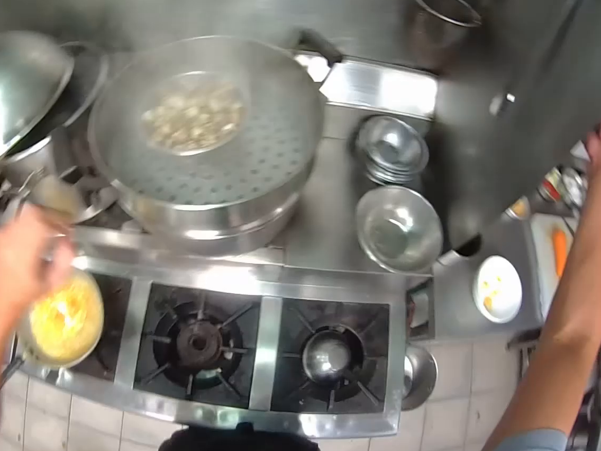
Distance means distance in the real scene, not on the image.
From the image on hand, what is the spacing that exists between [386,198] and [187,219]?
0.443m

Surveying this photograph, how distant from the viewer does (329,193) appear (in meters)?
0.829

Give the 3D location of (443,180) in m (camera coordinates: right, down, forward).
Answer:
(0.377, -0.109, 0.789)

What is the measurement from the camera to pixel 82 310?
67.1 cm

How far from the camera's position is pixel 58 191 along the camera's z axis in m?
0.534

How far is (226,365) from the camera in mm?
761

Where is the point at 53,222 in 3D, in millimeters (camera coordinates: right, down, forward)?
(-250, -1, 263)

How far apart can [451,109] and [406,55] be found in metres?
0.172

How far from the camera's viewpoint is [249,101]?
593 mm

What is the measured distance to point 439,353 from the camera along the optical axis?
142.0 cm

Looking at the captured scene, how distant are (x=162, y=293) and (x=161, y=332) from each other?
0.108m

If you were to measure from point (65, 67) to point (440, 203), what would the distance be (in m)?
0.928

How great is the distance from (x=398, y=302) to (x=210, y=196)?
0.600 m

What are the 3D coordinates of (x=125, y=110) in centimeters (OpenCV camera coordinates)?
(-32.0, -21.7, 51.7)

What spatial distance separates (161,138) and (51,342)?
2.039ft

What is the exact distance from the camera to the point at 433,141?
79.4 centimetres

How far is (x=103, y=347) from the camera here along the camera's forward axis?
0.702 meters

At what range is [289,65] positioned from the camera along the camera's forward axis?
56.2cm
